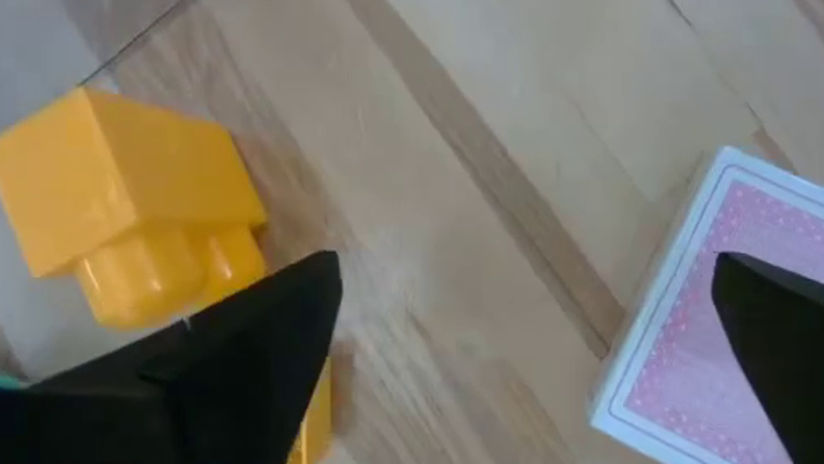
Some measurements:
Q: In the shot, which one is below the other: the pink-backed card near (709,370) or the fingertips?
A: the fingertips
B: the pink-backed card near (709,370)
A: B
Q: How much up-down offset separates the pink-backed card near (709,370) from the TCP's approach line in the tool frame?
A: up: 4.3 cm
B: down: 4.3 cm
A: B
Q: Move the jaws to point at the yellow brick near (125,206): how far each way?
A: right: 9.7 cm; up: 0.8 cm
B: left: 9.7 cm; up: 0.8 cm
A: B
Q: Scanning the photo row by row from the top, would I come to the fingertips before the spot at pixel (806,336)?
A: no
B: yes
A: B
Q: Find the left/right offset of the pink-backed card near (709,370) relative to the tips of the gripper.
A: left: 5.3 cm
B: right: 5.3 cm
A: B
